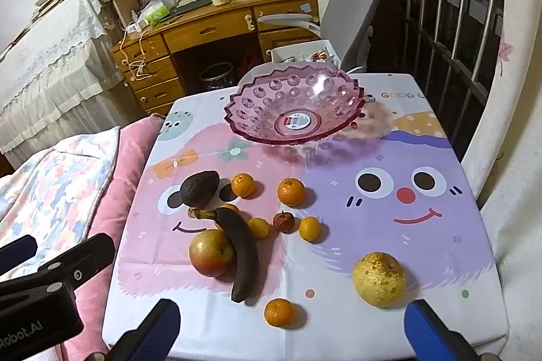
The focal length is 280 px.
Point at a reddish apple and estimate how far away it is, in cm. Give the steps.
Pixel: (209, 250)
Edge pixels: (200, 233), (222, 273)
Size in pixels = sqrt((222 - 200)**2 + (273 - 233)**2) = 46 px
True size ~ 6.5 cm
Depth = focal length * true size / size in pixels = 280 * 6.5 / 46 = 39.6 cm
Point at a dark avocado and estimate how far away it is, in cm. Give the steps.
Pixel: (199, 187)
Edge pixels: (179, 193), (218, 185)
Size in pixels = sqrt((218 - 179)**2 + (193 - 185)**2) = 40 px
True size ~ 6.8 cm
Depth = focal length * true size / size in pixels = 280 * 6.8 / 40 = 47.6 cm
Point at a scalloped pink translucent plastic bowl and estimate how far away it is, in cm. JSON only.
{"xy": [290, 106], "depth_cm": 58.3}
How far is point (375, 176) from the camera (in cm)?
46.1
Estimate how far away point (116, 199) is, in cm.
71.4
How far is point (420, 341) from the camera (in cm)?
9.9
